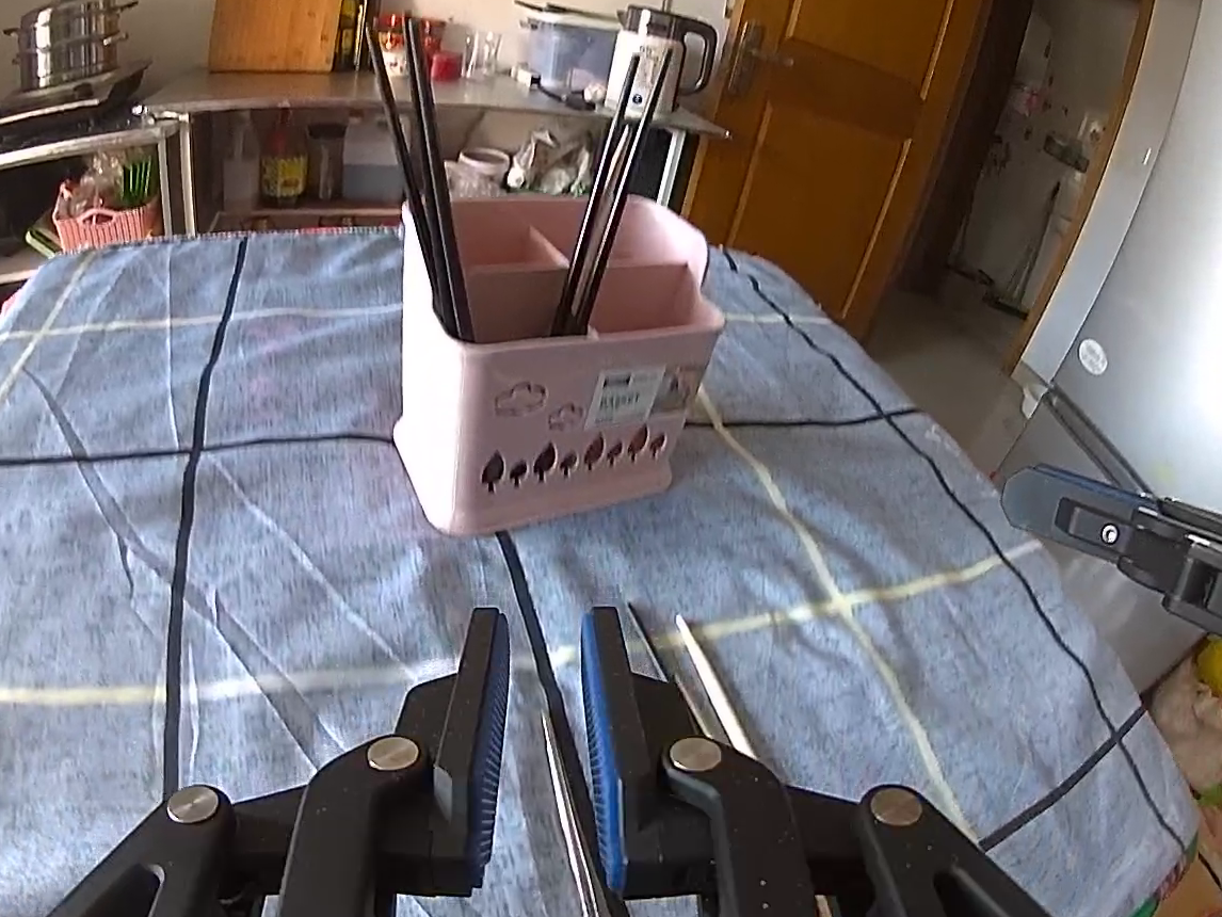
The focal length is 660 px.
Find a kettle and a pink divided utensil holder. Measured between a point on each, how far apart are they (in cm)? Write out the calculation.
Kettle: at (650, 31), depth: about 110.3 cm
Pink divided utensil holder: at (519, 425), depth: about 30.2 cm
Gap in the image plane: about 86.6 cm
Depth gap = 110.3 - 30.2 = 80.1 cm
Distance = sqrt(gap in the image plane^2 + depth gap^2) = sqrt(86.6^2 + 80.1^2) = 118.0 cm
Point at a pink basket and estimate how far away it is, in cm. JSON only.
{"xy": [93, 228], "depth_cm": 99.6}
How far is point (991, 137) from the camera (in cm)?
249.0
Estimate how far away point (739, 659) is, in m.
0.294
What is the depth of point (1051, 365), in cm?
222.5
